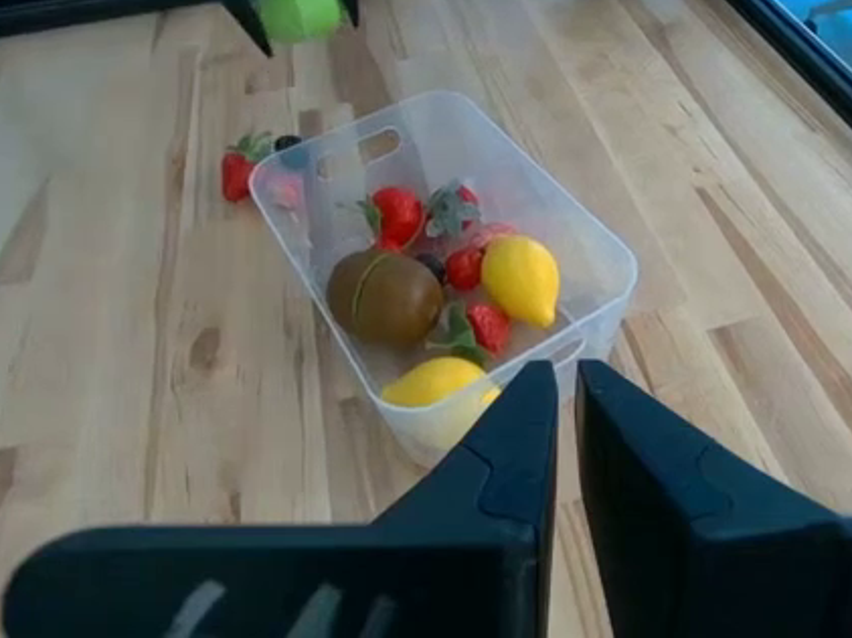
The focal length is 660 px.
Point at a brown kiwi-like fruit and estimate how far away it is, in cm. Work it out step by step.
Location: (385, 296)
Edge pixels: (362, 339), (403, 256)
Size in pixels = √((403 - 362)² + (339 - 256)²) = 93 px
Physical size ≈ 5.0 cm
Depth = focal length · physical size / size in pixels = 660 · 5.0 / 93 = 35.5 cm
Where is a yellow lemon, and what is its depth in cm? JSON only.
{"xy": [440, 375], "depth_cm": 29.9}
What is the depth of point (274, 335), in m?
0.398
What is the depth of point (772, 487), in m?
0.066
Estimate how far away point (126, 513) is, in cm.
33.0
